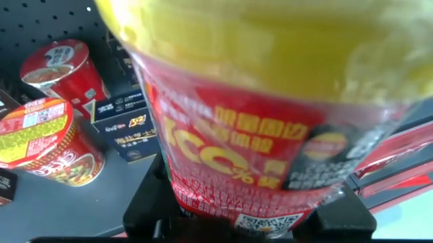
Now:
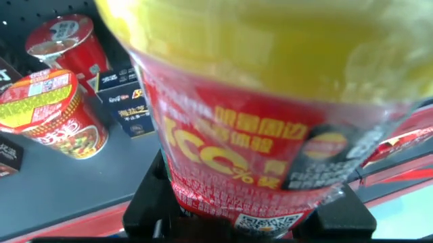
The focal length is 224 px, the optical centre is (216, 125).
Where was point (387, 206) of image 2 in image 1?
[386, 214]
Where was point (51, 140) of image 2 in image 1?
[47, 171]
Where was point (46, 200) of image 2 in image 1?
[41, 231]
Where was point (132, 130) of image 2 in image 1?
[129, 156]
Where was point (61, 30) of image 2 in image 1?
[56, 56]
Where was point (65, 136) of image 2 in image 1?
[61, 166]
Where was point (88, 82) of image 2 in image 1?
[84, 106]
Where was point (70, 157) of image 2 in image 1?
[66, 185]
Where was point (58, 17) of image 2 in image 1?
[53, 43]
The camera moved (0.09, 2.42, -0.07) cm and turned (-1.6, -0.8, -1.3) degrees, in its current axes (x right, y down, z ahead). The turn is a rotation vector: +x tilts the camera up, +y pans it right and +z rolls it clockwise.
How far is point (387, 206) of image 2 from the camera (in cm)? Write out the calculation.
In image 1: (386, 214)
Lens distortion: small
Corrected for the turn = (386, 214) rotated by (1.6, 0.8, 1.3) degrees = (387, 212)
Shift in y = 212 - 206 = 6 px, too small to triangulate
Estimated depth: about 105.7 cm
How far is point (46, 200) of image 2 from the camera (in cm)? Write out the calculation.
In image 1: (41, 231)
Lens distortion: small
Corrected for the turn = (41, 231) rotated by (1.6, 0.8, 1.3) degrees = (46, 219)
Shift in y = 219 - 200 = 19 px
Pixels from centre = 219 - 125 = 94 px
Depth = (focal length * move down - pixels from centre * move ahead) / shift = (224 * 2.42 - 94 * (-0.07)) / 19 = (542.08 - (-6.58)) / 19 = 548.66 / 19 = 28.9 cm
